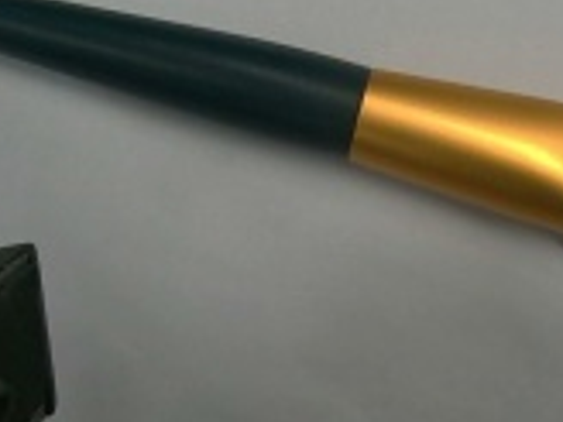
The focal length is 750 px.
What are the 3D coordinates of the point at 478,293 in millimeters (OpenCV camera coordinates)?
(37, 15, 137)

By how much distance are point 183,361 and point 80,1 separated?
0.241ft

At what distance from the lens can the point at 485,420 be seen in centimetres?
13.4

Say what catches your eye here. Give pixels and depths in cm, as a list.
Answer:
- brush (303,97): 13.0 cm

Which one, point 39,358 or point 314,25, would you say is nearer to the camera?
point 39,358

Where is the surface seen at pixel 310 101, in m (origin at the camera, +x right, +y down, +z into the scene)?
(0.005, -0.019, 0.130)

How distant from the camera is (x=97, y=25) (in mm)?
139

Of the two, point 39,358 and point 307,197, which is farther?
point 307,197

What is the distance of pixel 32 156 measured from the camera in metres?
0.149

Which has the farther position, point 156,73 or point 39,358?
point 156,73

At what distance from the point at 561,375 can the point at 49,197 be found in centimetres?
10.3

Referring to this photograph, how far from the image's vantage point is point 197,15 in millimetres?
149

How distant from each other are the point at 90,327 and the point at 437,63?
83 mm

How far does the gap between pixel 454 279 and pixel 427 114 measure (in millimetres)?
32

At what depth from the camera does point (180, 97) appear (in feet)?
0.450

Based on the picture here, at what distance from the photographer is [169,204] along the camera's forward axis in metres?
0.145

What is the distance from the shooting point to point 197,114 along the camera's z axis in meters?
0.146

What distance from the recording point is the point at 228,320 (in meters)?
0.141
